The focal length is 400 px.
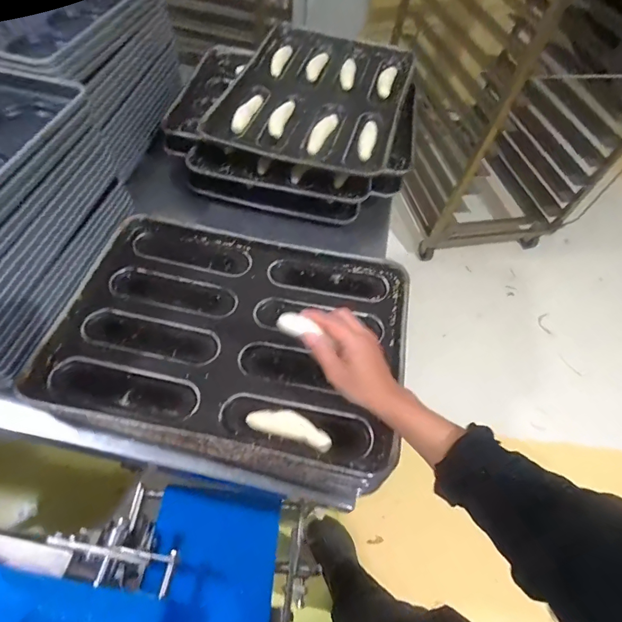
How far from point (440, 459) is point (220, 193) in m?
0.720

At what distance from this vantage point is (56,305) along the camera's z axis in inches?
23.65

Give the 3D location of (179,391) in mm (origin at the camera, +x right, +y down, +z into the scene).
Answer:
(-192, 118, 581)

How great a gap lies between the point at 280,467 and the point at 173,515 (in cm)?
28.1

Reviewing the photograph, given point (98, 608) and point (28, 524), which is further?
point (28, 524)

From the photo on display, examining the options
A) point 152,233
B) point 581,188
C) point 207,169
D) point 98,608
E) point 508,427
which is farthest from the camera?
point 581,188

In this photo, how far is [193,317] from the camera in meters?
0.656

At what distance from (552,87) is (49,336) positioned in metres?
2.487

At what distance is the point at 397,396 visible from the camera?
0.450 metres

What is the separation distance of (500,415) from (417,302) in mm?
726

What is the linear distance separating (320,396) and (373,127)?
58.6 cm

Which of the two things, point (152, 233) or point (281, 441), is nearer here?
point (281, 441)

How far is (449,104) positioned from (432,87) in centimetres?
19.7

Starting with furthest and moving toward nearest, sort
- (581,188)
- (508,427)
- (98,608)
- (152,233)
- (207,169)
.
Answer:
(581,188), (508,427), (207,169), (152,233), (98,608)

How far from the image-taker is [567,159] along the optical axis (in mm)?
2064

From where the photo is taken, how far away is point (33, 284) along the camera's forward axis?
0.562m

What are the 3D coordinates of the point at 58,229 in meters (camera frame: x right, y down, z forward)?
(-0.377, -0.122, 0.594)

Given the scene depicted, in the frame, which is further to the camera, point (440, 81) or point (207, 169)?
point (440, 81)

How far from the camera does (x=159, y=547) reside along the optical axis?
652 mm

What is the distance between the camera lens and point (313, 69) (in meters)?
0.994

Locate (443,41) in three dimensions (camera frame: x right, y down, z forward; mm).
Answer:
(646, -1316, 1945)

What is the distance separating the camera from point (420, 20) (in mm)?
2096

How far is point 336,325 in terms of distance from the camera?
466 mm
